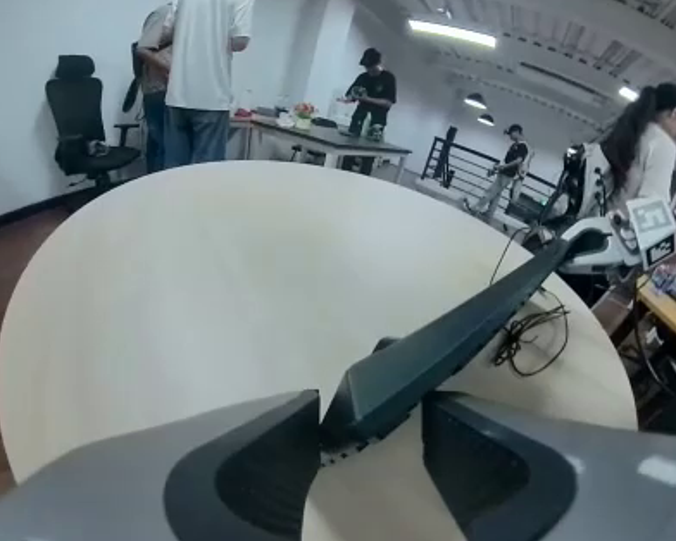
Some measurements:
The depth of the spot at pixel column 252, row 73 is 90.3 inches.
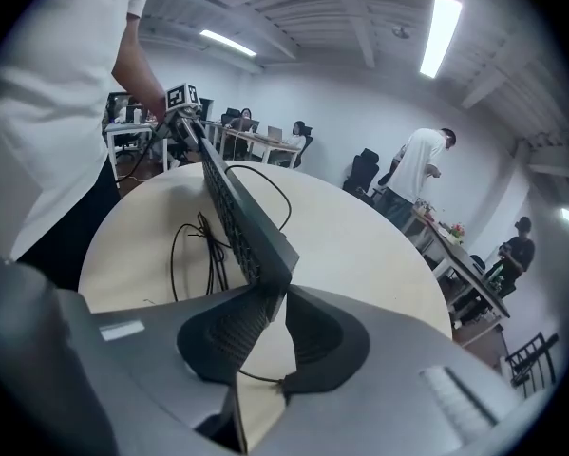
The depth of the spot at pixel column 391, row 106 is 58.0 inches.
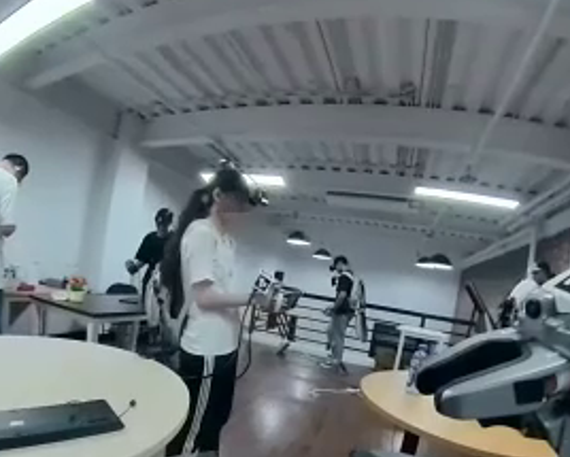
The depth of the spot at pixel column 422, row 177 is 167.3 inches.
